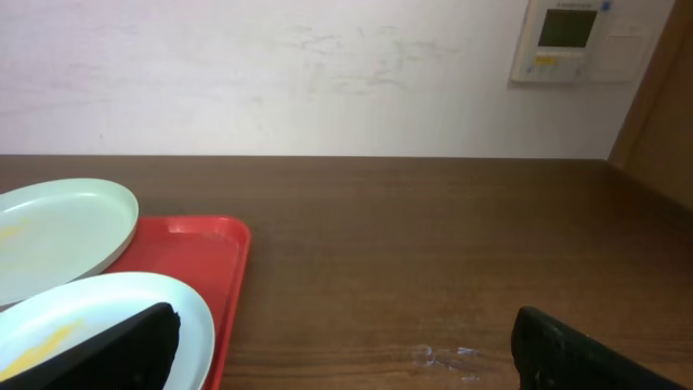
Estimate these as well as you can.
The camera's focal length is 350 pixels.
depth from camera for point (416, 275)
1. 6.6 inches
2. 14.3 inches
2

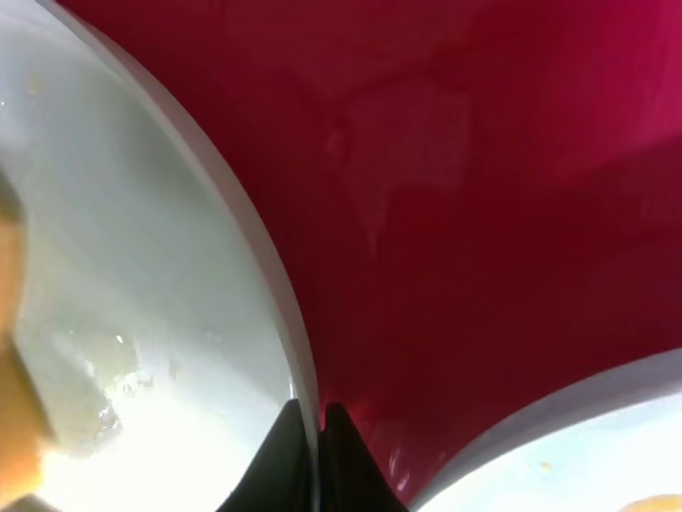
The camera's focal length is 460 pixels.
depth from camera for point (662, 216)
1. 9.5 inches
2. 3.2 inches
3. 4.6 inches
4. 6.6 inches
2

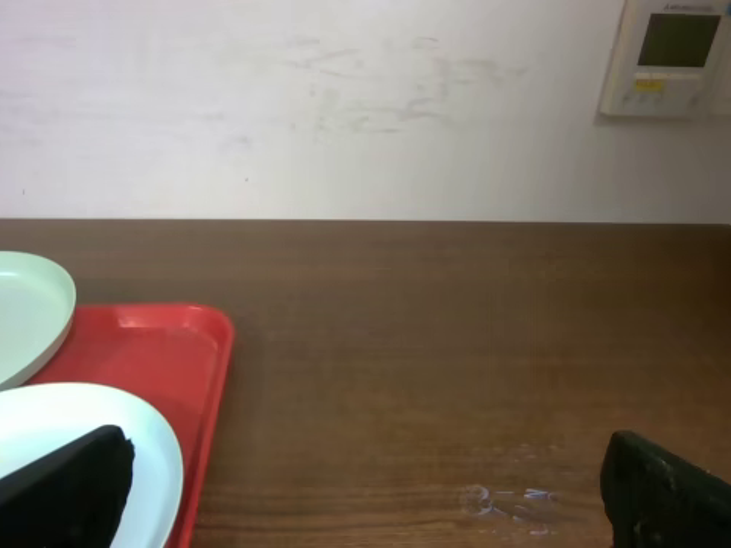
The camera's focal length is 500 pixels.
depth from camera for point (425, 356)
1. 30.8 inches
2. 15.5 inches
2

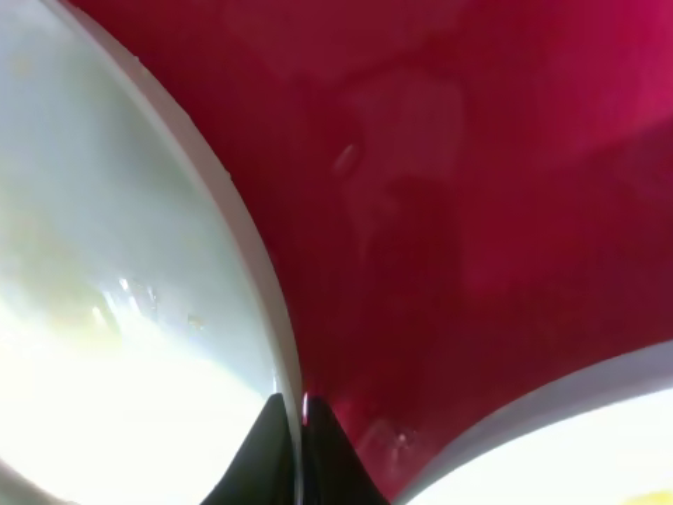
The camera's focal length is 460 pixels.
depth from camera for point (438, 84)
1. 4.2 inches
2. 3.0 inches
2

